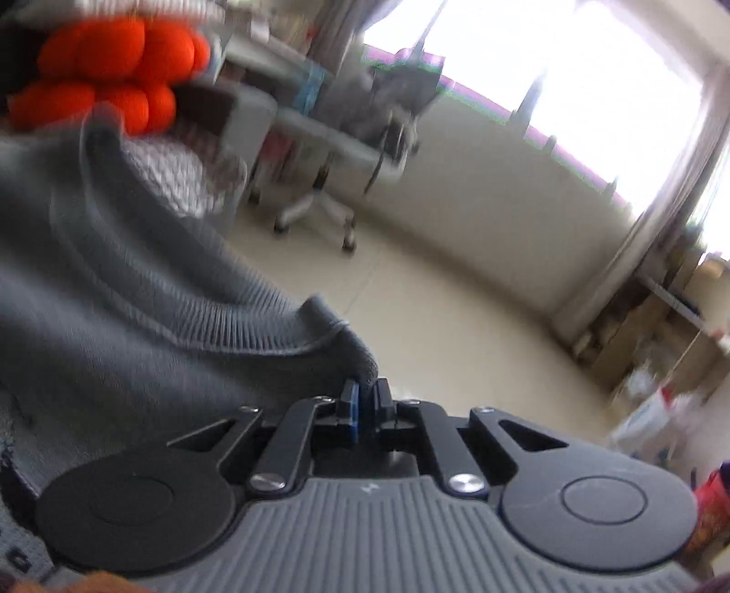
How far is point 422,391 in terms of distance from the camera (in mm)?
1013

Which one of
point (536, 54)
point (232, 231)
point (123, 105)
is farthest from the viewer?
point (536, 54)

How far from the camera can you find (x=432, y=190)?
6.671ft

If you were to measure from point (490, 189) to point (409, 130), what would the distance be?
0.80 metres

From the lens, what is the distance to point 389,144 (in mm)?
1396

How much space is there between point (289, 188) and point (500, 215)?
54.08 inches

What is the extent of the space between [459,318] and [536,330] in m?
0.79

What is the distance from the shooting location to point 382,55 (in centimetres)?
173.3

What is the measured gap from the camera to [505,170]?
1881mm

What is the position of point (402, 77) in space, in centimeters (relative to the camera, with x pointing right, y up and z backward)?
(18.7, 116.5, -146.3)

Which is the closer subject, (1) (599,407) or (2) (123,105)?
(2) (123,105)

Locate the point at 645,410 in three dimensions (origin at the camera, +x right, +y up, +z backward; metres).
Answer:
(1.277, -0.489, -1.103)

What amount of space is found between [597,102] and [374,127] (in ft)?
5.35

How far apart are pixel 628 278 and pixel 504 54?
1.65 metres

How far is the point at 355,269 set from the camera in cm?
159.1

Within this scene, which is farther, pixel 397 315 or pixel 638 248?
pixel 638 248

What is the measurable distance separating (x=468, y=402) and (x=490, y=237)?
1.32m

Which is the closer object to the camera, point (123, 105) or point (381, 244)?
point (123, 105)

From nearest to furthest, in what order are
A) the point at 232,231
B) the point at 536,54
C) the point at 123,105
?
the point at 123,105
the point at 232,231
the point at 536,54

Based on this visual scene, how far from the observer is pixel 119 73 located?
345 millimetres

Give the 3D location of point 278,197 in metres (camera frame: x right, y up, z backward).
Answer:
(-0.548, 0.664, -2.005)

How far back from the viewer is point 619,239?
1741 millimetres

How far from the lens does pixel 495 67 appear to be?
166.9 centimetres
